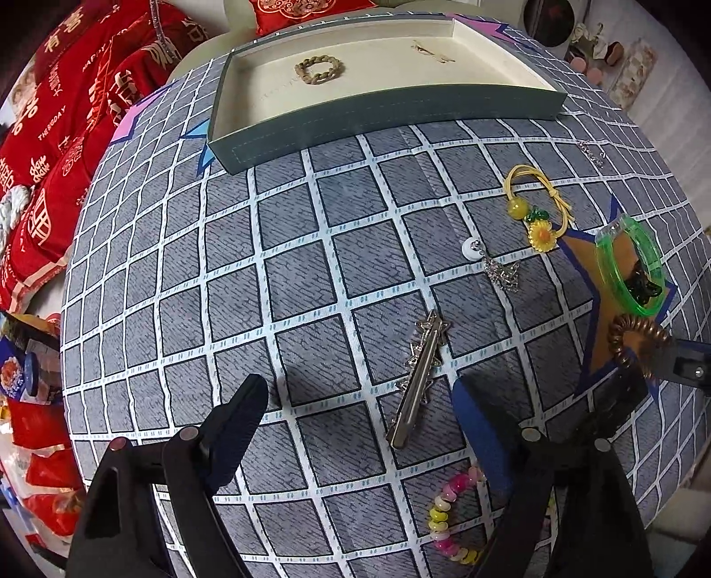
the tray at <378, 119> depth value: 15.3cm.
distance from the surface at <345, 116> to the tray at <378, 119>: 2.4cm.
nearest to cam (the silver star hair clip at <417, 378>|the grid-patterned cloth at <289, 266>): The silver star hair clip.
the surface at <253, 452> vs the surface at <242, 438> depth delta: 3.2cm.
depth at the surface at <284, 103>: 18.0cm.
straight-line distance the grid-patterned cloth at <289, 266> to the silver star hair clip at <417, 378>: 8.5cm.
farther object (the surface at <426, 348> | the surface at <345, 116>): The surface at <345, 116>.
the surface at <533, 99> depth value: 14.0cm.
